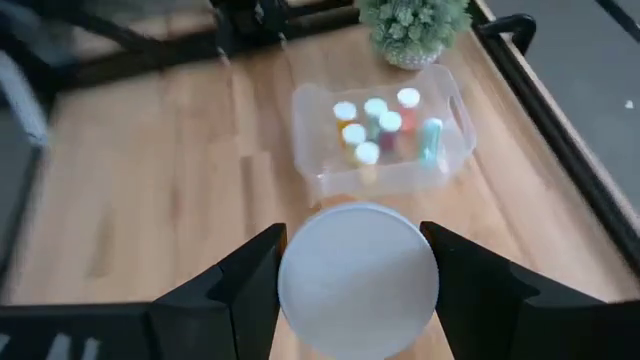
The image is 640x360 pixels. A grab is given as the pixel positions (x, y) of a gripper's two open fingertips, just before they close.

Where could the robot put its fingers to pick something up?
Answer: [[391, 160], [397, 197]]

